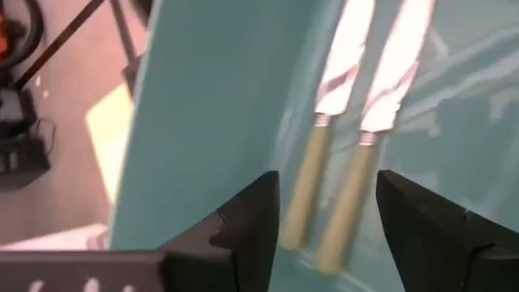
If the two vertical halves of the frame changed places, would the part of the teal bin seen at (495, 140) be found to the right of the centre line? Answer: no
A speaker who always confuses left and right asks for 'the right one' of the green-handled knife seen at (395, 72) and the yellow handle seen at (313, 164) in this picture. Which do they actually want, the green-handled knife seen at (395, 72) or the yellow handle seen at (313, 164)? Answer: the yellow handle
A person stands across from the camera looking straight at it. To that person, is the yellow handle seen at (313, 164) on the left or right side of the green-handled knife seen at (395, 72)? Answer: right
